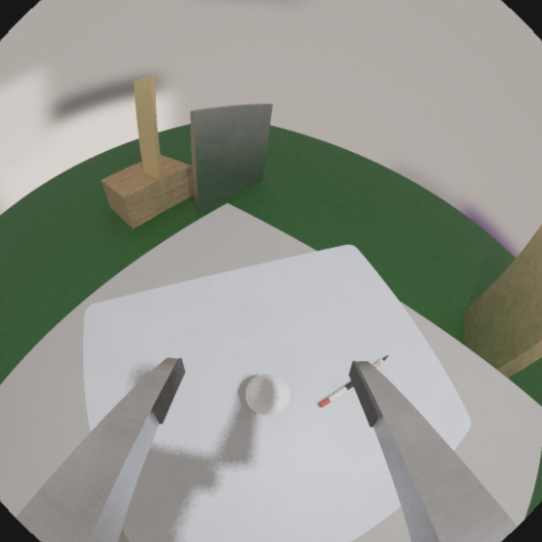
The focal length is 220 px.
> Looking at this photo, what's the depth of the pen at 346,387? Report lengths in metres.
0.231
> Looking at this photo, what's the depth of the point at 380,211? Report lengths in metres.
2.237
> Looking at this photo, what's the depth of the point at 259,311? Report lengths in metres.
0.298
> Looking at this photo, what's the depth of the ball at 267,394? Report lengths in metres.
0.186
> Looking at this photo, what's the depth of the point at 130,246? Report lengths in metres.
1.427
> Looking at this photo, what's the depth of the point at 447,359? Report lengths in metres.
0.269
